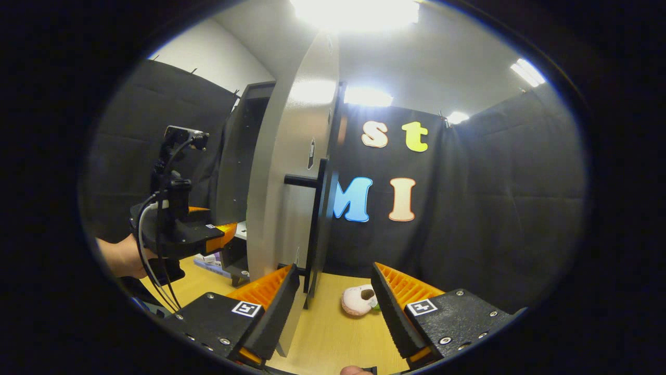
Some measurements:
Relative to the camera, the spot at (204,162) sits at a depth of 32.8 inches.
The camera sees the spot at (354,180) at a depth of 37.6 inches.
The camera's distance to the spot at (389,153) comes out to 39.3 inches.
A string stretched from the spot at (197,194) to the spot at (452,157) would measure 65.9 inches.
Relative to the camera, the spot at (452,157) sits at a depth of 33.9 inches.
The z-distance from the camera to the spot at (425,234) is 35.5 inches.
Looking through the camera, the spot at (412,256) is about 34.9 inches away.
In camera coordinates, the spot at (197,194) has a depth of 31.7 inches.
